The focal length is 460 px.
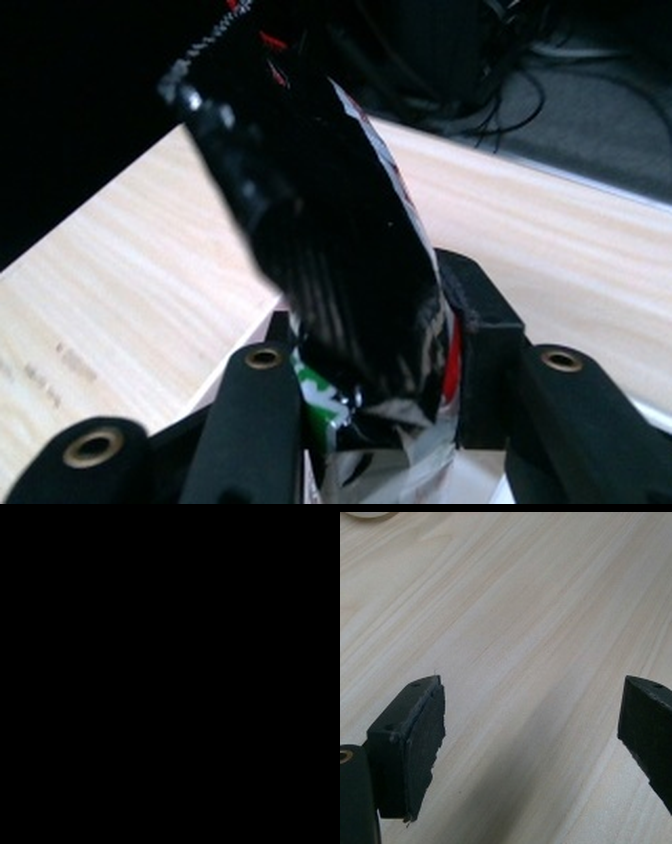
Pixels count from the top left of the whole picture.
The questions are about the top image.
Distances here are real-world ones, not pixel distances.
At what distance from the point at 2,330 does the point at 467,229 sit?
0.36 meters

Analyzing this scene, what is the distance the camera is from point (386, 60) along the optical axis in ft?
4.22

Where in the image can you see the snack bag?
(337,242)

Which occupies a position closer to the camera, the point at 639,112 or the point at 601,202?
the point at 601,202

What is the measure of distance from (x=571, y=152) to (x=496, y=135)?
0.20 metres

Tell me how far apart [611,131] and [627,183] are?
0.608ft

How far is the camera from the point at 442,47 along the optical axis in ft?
3.93

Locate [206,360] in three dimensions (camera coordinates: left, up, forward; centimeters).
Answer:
(8.6, -7.2, 30.6)

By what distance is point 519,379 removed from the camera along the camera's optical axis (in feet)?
0.23

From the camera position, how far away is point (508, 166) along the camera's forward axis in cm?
35.4

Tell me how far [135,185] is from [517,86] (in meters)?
1.26

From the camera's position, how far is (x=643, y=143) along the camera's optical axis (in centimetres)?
114.6

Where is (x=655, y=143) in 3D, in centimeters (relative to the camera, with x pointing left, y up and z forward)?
(-80.9, 27.4, 113.8)

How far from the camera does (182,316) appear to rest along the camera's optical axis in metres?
0.33

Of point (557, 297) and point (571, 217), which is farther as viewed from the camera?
point (571, 217)

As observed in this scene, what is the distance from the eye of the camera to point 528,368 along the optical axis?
6.9 centimetres

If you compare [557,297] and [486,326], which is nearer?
[486,326]

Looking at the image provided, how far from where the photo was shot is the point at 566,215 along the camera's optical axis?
12.51 inches
